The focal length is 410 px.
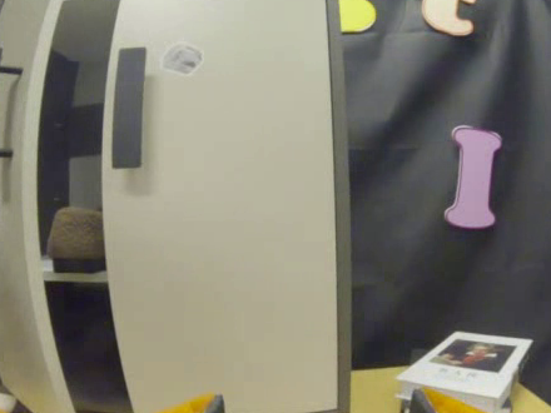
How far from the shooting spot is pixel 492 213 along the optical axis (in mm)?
921

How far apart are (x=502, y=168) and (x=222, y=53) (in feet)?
2.697

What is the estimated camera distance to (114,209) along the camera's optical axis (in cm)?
40.5

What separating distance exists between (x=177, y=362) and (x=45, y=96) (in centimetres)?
59.0

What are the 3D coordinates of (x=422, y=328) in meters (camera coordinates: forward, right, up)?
(0.937, 0.377, -0.352)

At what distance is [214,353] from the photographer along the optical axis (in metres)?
0.417

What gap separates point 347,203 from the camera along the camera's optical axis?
44.8cm

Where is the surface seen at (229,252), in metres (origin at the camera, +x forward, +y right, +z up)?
(0.423, -0.049, -0.055)

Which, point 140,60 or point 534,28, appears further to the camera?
point 534,28

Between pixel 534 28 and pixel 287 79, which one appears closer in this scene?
pixel 287 79

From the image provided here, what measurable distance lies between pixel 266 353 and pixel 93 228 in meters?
0.258

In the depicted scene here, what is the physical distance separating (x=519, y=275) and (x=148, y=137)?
95.6 centimetres

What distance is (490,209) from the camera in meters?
0.922

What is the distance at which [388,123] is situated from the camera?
956 millimetres

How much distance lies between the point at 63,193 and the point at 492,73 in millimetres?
1109

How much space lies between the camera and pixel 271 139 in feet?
1.416

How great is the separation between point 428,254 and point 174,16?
2.709 feet

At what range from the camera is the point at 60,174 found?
716 millimetres

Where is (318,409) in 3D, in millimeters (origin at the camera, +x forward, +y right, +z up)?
(431, 50, -281)

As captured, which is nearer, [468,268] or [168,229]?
[168,229]

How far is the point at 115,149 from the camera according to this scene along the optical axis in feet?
1.284
